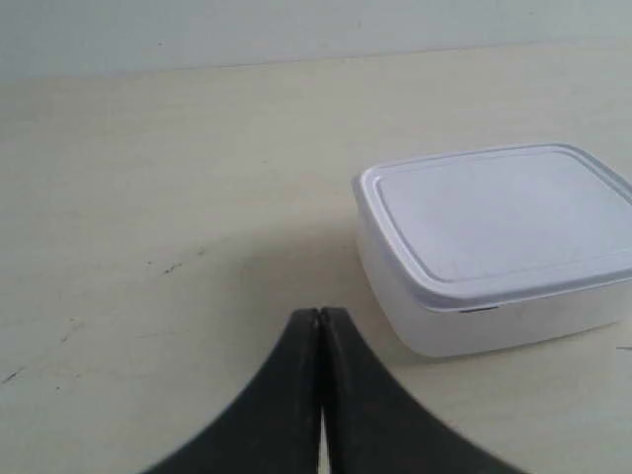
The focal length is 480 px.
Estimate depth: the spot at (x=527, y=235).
roughly 11.6 in

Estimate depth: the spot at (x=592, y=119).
roughly 21.0 in

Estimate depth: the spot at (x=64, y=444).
roughly 10.1 in

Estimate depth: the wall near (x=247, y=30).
roughly 23.9 in

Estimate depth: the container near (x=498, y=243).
roughly 11.4 in

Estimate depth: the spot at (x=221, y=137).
roughly 19.4 in

